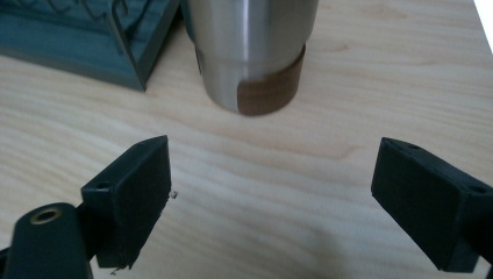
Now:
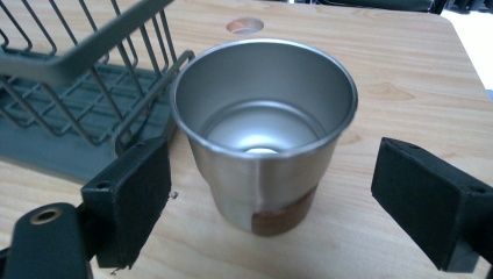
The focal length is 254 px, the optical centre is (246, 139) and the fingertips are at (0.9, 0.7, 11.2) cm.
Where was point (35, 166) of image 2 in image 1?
[34, 60]
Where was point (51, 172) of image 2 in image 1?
[49, 63]
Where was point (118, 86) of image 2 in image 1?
out of view
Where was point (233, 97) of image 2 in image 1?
out of view
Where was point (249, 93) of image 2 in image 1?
out of view
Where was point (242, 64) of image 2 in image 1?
out of view
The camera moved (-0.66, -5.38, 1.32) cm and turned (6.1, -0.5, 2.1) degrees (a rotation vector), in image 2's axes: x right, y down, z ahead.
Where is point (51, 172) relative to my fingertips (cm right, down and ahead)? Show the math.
Match in image 1: (49, 63)
Lens distortion: small
Corrected for the turn = (49, 63) rotated by (-6.1, 0.5, -2.1) degrees = (55, 99)
Parallax in y = 99 − 172 = -73 px
Pixels from centre = 99 − 139 = -40 px
Depth = (focal length × move down − pixels from centre × move ahead) / parallax = (254 × (-5.38) − (-40) × 1.32) / (-73) = (-1366.52 − (-52.8)) / (-73) = -1313.72 / (-73) = 18.0 cm
Right of the camera = (x − centre x) × depth / focal length = (51 − 246) × 18.0 / 254 = -13.8 cm
Down from the camera = (y − centre y) × depth / focal length = (172 − 139) × 18.0 / 254 = 2.3 cm
Offset = (right, down, depth) − fingertips = (-13.8, 2.3, 18.0) − (0.9, 0.7, 11.2) = (-14.7, 1.6, 6.8) cm
Between the fingers? no
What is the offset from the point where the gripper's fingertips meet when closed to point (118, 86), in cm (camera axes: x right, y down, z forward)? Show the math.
Match in image 1: out of view, so can't triangulate
Depth ≈ 19.3 cm
Right of the camera = (x − centre x) × depth / focal length = (118 − 246) × 19.3 / 254 = -9.7 cm
Down from the camera = (y − centre y) × depth / focal length = (86 − 139) × 19.3 / 254 = -4.0 cm
Offset = (right, down, depth) − fingertips = (-9.7, -4.0, 19.3) − (0.9, 0.7, 11.2) = (-10.6, -4.7, 8.1) cm
Between the fingers? no
